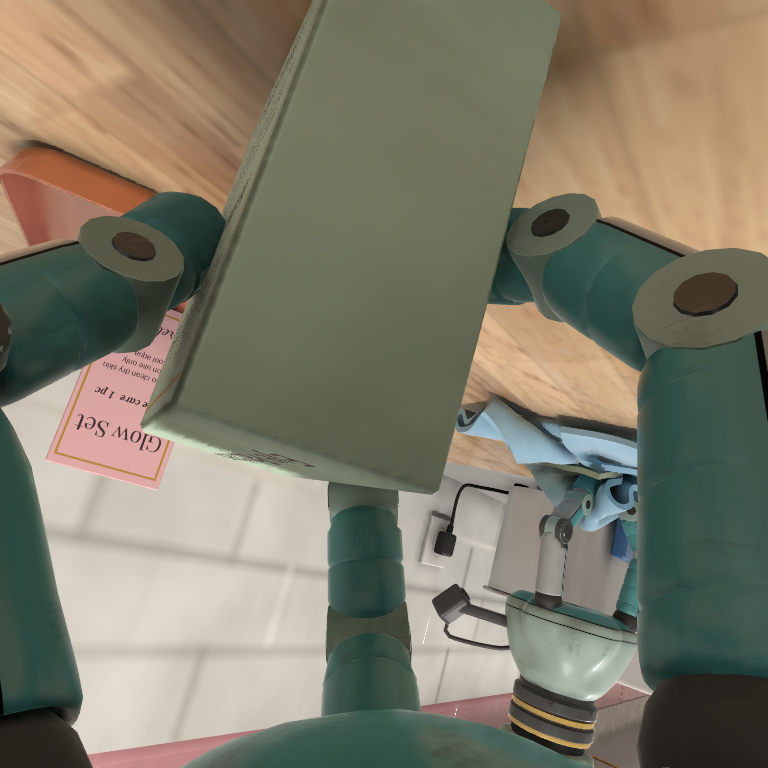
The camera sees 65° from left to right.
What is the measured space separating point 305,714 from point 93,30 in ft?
2.87

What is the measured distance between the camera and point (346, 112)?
0.09m

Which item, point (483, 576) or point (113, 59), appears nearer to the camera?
point (113, 59)

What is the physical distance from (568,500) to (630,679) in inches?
56.50

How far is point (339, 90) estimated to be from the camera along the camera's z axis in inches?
3.50

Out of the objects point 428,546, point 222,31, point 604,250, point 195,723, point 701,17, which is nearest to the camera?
point 604,250

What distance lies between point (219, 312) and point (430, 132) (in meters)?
0.04

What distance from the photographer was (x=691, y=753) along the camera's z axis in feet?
0.16

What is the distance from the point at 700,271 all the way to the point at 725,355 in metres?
0.01

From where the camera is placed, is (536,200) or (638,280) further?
(536,200)

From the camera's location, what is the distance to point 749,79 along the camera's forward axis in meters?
0.12

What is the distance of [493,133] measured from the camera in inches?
3.93

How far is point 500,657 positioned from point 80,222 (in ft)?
4.33

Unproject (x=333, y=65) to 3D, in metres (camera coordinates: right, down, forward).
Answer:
(-0.007, -0.047, 0.089)

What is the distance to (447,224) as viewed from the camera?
3.71 inches

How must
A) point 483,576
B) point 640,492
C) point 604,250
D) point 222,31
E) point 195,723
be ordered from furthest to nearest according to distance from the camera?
point 483,576 → point 195,723 → point 222,31 → point 604,250 → point 640,492

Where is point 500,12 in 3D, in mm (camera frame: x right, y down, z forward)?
(20, -63, 103)

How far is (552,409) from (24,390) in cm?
37.3

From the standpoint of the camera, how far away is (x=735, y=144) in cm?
14.2

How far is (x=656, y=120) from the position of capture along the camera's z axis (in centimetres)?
14.2

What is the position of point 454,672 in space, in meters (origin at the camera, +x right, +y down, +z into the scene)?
(0.138, 0.563, 1.184)

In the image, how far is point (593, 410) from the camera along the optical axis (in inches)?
15.34

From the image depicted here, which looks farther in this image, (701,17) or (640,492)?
(701,17)
